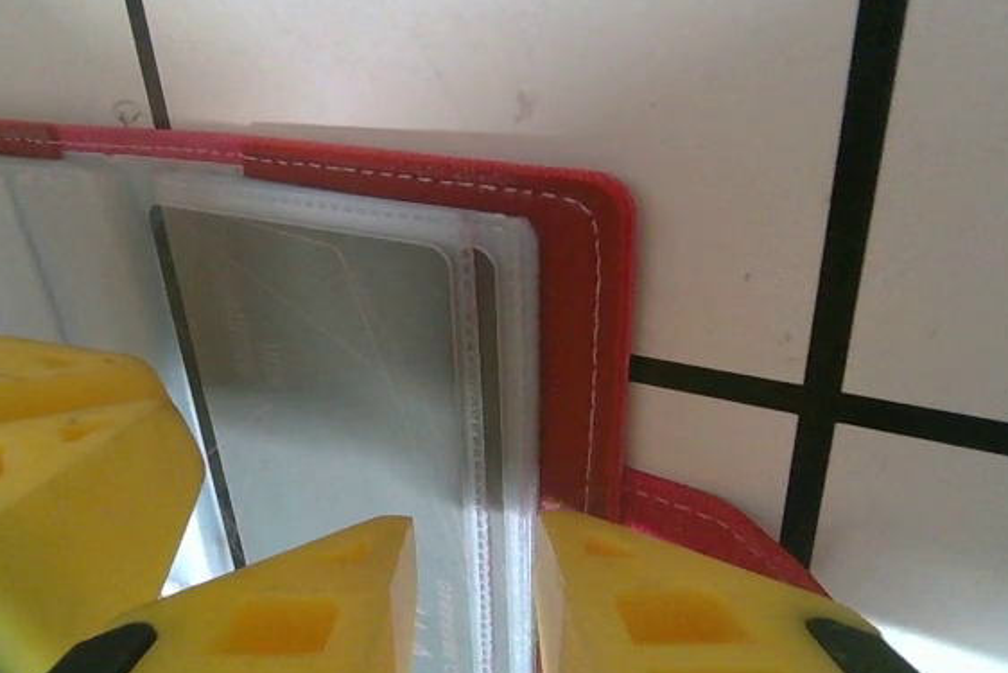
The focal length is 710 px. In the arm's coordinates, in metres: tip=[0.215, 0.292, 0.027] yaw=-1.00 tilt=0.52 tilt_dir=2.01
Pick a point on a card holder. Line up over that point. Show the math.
Card holder: pixel (578, 300)
Going straight down, the gripper lands at: (508, 506)
Error right in the image ≈ 0.007 m
Error up in the image ≈ 0.032 m
Image right, in the arm's axes = (cos(yaw), sin(yaw)) = (cos(-1.00), sin(-1.00)) = (0.540, -0.841)
Image up, in the arm's axes = (-sin(yaw), cos(yaw)) = (0.841, 0.540)
Move = error right × image right + error up × image up = 0.007 × (0.540, -0.841) + 0.032 × (0.841, 0.540) = (0.031, 0.011) m
Target = tip + move = (0.215, 0.292) + (0.031, 0.011) = (0.246, 0.303) m
Length of the move = √(0.031² + 0.011²) = 0.033 m
Lined up to begin with (within 0.02 m)? 0.033 ≥ 0.02, so no
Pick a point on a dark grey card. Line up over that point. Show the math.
Dark grey card: pixel (332, 372)
Going straight down, the gripper lands at: (508, 506)
Error right in the image ≈ -0.030 m
Error up in the image ≈ 0.014 m
Image right, in the arm's axes = (cos(yaw), sin(yaw)) = (cos(-1.00), sin(-1.00)) = (0.540, -0.841)
Image up, in the arm's axes = (-sin(yaw), cos(yaw)) = (0.841, 0.540)
Move = error right × image right + error up × image up = -0.030 × (0.540, -0.841) + 0.014 × (0.841, 0.540) = (-0.004, 0.033) m
Target = tip + move = (0.215, 0.292) + (-0.004, 0.033) = (0.211, 0.325) m
Length of the move = √((-0.004)² + 0.033²) = 0.033 m
Lined up to begin with (within 0.02 m)? 0.033 ≥ 0.02, so no
